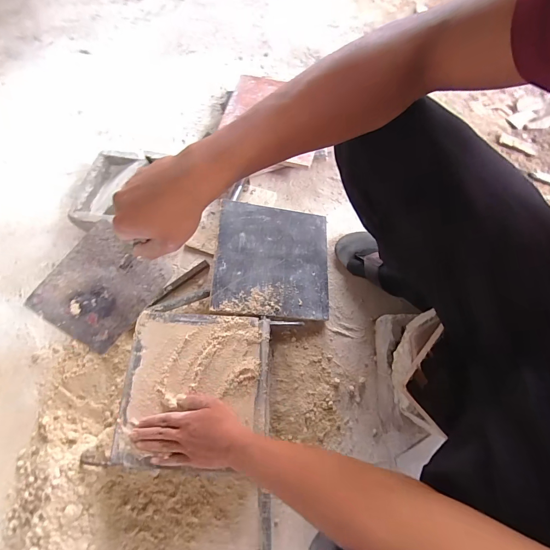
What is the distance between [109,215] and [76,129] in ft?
1.15

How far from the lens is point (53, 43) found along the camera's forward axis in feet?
2.94

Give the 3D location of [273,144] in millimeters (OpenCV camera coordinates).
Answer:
(-1, -122, 287)

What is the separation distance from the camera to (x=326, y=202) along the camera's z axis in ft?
2.55

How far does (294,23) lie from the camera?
97.3 centimetres

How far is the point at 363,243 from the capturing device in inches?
27.88

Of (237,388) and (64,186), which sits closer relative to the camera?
(237,388)

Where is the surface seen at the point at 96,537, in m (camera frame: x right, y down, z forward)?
(-0.291, 0.428, 0.526)

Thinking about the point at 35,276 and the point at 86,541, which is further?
the point at 35,276

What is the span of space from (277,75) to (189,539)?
1.12m

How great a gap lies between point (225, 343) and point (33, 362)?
44.3 cm

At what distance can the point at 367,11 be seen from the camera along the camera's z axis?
3.271 ft

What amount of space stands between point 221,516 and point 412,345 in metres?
0.45

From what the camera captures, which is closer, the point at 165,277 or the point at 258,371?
the point at 165,277

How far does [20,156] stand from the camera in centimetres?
78.9

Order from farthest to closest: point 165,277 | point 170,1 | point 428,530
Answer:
point 170,1
point 165,277
point 428,530

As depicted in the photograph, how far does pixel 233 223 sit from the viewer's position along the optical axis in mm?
668

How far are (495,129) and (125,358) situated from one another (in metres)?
1.08

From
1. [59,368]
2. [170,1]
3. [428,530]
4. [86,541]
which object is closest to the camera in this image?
[428,530]

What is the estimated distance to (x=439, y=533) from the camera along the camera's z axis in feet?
0.76

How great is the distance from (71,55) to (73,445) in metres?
1.03

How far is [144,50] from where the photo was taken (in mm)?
902

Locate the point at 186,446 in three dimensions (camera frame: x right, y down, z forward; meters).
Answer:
(-0.130, 0.251, 0.471)
